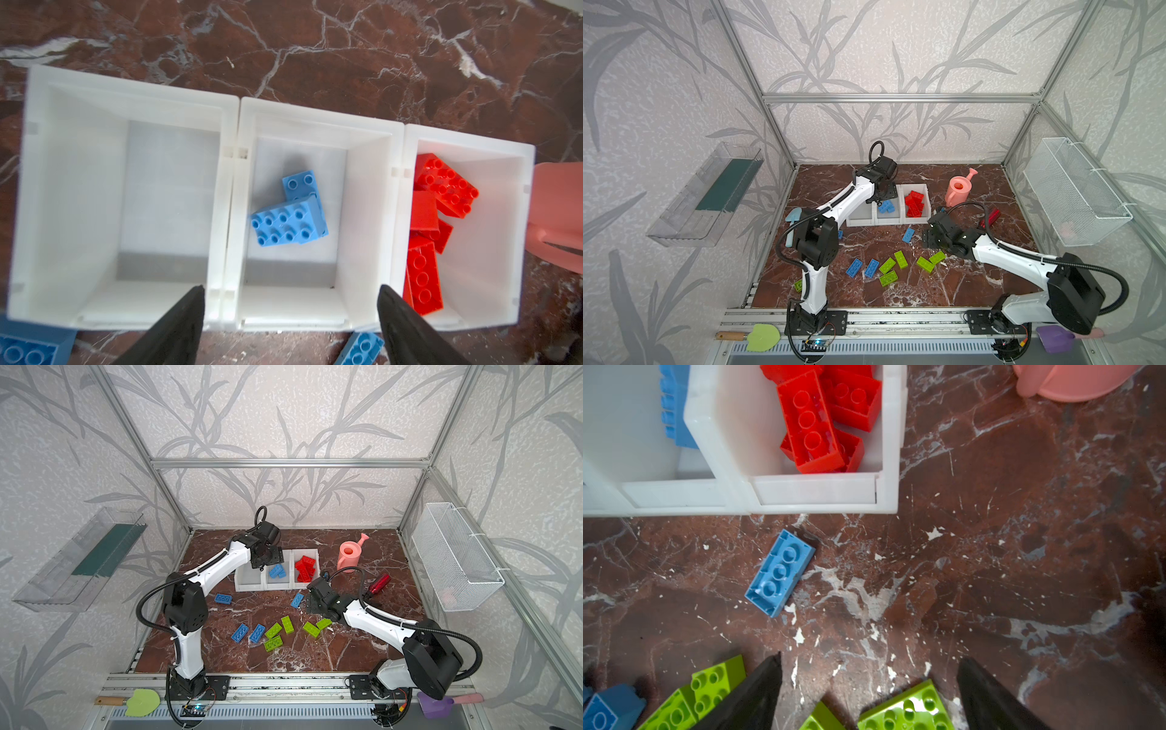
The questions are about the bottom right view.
How much left-right adjustment before the fingers are lined up with the single blue brick at (779, 573)? I need it in m. Answer in JSON. Count right as positive. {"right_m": -0.075}
How far away along the pointing direction is the single blue brick at (779, 573) from the gripper fingertips? I need it in m. Answer in JSON. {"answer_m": 0.092}
